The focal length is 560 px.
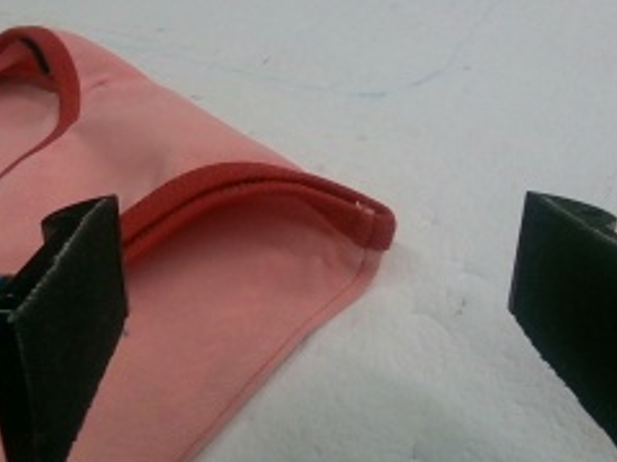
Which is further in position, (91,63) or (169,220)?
(91,63)

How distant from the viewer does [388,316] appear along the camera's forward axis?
5.91 inches

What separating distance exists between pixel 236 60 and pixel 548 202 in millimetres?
194

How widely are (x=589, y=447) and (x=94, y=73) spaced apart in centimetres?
20.5

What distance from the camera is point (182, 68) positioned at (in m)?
0.258

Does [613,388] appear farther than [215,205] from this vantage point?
No

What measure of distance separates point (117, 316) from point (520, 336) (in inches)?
3.87

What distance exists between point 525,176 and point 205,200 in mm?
103

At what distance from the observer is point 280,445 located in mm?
126

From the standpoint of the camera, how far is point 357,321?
149 millimetres

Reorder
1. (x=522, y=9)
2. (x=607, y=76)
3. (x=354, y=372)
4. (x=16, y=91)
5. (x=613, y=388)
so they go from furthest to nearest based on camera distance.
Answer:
(x=522, y=9) → (x=16, y=91) → (x=607, y=76) → (x=354, y=372) → (x=613, y=388)

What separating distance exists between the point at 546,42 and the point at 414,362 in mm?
169

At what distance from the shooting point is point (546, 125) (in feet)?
0.662

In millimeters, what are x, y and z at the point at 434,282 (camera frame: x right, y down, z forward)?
(34, 14, 157)

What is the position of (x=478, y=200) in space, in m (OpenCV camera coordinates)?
(0.052, -0.010, 0.179)

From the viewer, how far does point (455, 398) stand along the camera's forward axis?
0.430 feet

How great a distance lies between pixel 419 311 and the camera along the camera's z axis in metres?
0.150

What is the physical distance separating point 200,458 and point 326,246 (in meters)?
0.068

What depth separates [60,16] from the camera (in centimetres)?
32.4

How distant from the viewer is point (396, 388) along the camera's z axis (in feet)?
0.442

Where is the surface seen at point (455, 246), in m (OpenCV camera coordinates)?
(0.042, 0.004, 0.166)

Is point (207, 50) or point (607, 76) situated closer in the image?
point (607, 76)

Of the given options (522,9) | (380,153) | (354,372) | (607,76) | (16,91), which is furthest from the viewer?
(522,9)
